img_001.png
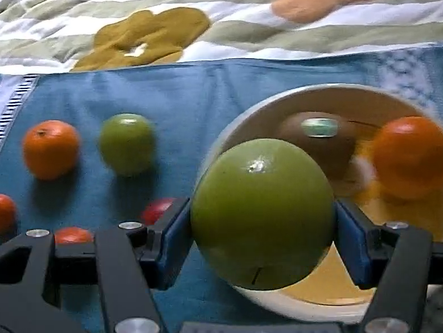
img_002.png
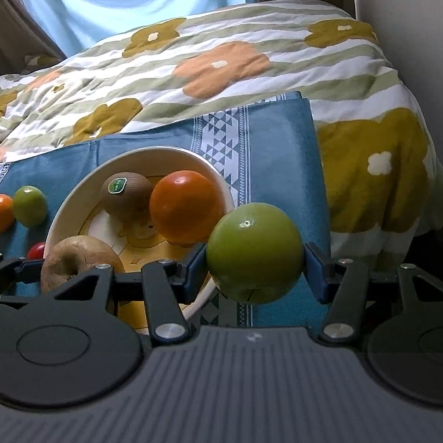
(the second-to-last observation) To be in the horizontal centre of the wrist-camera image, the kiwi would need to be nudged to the left.
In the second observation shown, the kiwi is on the left.
